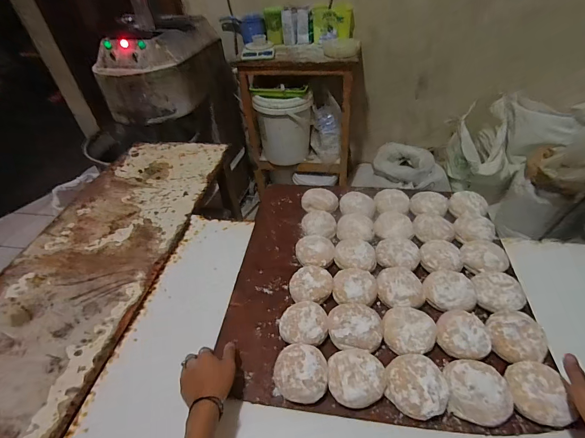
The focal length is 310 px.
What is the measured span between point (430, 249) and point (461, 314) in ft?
0.462

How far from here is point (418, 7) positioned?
1484 millimetres

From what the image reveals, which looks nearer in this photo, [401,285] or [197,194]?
[401,285]

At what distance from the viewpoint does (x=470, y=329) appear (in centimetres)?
52.2

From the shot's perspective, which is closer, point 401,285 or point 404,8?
point 401,285

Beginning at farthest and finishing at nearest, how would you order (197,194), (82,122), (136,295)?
(82,122) > (197,194) > (136,295)

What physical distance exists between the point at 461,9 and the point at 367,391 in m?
1.713

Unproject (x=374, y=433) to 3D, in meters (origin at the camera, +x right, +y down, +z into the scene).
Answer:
(0.141, 0.370, 0.540)

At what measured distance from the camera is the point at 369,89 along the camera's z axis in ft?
5.873

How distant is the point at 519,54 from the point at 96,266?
77.52 inches

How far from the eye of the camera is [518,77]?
1.572 m

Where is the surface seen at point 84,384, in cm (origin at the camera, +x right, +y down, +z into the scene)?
(-36.7, 29.2, 55.4)

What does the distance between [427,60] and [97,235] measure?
5.587 feet

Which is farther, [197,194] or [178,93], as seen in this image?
[178,93]

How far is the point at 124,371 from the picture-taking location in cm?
54.6

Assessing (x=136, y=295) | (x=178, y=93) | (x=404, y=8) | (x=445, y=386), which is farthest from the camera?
(x=404, y=8)

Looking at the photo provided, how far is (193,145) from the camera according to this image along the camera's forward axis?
1.146 m

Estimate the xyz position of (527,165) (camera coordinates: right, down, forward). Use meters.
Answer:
(1.027, -0.233, 1.368)

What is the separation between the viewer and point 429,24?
59.99 inches

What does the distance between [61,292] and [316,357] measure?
0.588 metres

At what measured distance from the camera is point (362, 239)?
0.696m

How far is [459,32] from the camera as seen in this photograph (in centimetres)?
151.8

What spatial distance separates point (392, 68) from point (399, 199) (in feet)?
4.005
